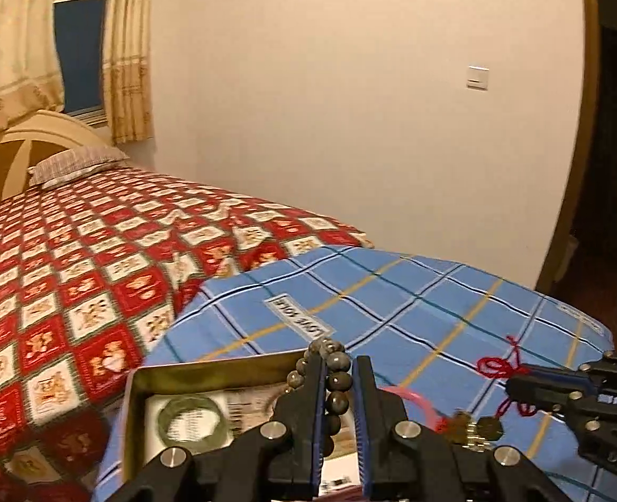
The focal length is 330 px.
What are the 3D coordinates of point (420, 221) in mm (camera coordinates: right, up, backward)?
(521, 146, -1455)

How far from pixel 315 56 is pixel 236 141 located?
0.829 metres

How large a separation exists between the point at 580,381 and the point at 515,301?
0.338 metres

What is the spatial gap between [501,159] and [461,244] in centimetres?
43.0

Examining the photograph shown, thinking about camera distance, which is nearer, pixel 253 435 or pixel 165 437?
pixel 253 435

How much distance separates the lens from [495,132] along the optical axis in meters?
1.093

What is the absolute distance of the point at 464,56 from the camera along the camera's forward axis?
1.056m

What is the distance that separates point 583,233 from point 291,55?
6.727 ft

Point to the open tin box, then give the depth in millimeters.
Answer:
(142, 383), 258 millimeters

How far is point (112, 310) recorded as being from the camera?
1.366 feet

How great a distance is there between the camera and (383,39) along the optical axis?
49.21 inches

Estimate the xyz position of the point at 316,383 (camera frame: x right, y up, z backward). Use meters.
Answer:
(0.002, -0.043, -0.101)

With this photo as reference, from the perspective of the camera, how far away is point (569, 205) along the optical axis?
97.6 cm

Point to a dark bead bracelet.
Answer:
(335, 383)

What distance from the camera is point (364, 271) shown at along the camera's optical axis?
19.77 inches

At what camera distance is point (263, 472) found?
0.062 metres

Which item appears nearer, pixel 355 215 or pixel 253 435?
pixel 253 435

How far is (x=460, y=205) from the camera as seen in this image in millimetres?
1302

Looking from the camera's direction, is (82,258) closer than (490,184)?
Yes
